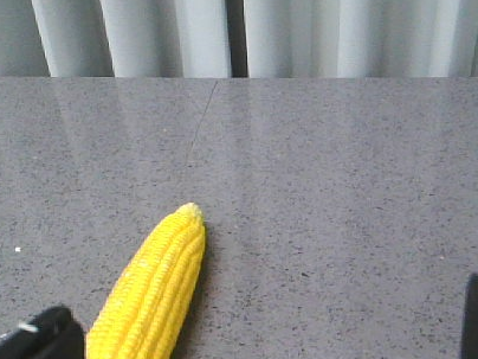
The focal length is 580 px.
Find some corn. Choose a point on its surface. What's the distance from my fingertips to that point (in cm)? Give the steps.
Where the fingertips would meet: at (281, 344), depth ≈ 11.7 cm
Corn: at (131, 339), depth ≈ 33.1 cm
Forward = object depth - fingertip depth = 33.1 - 11.7 = 21.4 cm
Right of the fingertips ≈ -7.9 cm
Down from the fingertips ≈ 5.6 cm
Distance = √(forward² + right² + down²) = √(21.4² + (-7.9)² + 5.6²) = 23.5 cm
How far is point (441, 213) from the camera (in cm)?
49.6
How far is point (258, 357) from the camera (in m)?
0.376
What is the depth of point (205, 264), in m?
0.453
